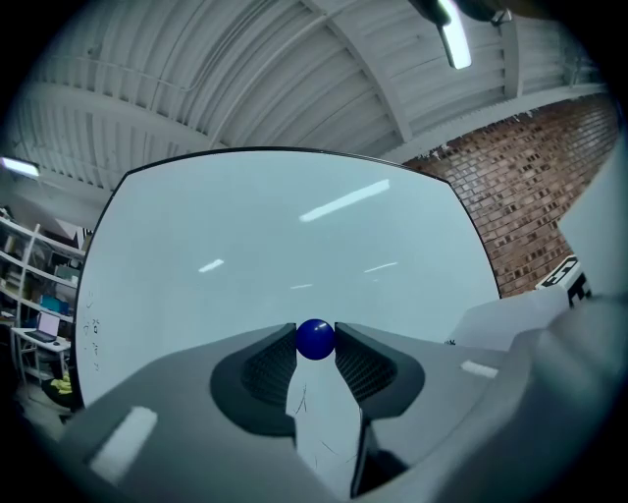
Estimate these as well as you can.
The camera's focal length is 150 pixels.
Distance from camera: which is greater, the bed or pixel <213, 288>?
Can't see any bed
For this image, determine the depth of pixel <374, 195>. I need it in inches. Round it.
14
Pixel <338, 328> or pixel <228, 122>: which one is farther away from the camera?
pixel <228, 122>
